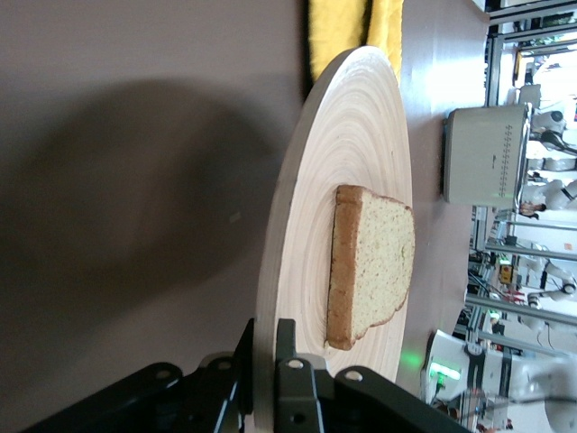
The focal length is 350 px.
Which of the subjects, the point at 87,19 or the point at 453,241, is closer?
the point at 87,19

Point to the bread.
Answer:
(379, 262)

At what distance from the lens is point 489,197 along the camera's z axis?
2.916ft

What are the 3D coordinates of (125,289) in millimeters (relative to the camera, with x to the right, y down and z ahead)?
(-104, 43, 218)

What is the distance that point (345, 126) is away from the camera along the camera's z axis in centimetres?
22.1

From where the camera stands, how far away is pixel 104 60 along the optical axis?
0.633 feet

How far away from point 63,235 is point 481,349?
1100 mm

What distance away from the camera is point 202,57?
24.8cm

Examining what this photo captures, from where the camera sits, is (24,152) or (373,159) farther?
(373,159)

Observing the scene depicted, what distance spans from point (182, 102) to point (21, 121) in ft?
0.32

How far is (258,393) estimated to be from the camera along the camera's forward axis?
0.12m

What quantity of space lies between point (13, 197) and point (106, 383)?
12.3cm

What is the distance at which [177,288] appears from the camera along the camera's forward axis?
250 mm

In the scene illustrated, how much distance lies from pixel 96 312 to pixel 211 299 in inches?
3.63

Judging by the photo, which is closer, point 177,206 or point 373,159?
point 177,206

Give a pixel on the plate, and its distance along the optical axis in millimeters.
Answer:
(334, 136), 212 millimeters

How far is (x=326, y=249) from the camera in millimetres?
230

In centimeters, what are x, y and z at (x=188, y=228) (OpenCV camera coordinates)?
(-7.5, 0.6, 25.4)

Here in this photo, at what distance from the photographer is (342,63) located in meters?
0.18
